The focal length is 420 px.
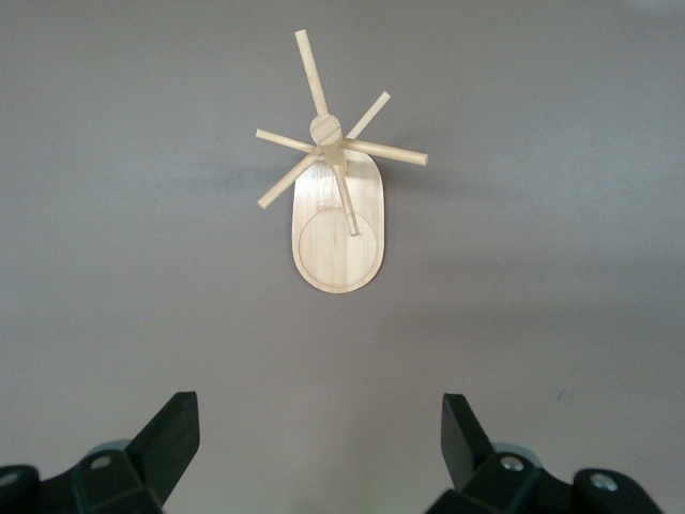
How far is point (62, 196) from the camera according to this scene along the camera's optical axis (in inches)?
24.80

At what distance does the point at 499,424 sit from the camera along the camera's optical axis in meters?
0.664

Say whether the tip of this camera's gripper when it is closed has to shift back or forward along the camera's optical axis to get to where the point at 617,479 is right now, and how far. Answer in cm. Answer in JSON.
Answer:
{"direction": "back", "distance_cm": 6.9}

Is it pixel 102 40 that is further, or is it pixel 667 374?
pixel 667 374

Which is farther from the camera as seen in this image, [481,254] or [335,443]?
[335,443]

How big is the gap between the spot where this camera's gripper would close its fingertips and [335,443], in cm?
56.1

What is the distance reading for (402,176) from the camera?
618mm

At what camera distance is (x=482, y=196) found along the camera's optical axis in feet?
2.032

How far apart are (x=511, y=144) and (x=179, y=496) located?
0.777 meters

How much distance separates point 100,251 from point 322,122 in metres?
0.477

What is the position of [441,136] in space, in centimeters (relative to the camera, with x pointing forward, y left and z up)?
(60.9, -14.1, 18.4)

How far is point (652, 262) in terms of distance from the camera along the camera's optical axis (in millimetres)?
627

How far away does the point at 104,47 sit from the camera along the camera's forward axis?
60.2 centimetres

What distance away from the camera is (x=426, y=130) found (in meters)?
0.609

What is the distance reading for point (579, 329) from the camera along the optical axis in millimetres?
642

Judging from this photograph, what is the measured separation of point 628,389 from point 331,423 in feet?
1.565

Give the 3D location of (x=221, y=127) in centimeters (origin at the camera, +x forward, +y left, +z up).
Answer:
(61.3, 18.5, 19.8)

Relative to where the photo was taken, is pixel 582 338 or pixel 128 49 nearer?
pixel 128 49

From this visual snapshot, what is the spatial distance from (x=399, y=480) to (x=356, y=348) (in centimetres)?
23.7

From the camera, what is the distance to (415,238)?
62.9 centimetres

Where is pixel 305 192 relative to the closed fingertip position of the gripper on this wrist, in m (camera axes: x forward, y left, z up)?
(0.449, 0.049, 0.165)

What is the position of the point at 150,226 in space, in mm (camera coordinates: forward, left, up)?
(634, 300, 54)

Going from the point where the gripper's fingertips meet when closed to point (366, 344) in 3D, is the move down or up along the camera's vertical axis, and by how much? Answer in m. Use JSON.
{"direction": "down", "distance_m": 0.067}

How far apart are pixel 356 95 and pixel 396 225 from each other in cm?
19.8

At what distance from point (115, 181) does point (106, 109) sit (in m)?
0.105
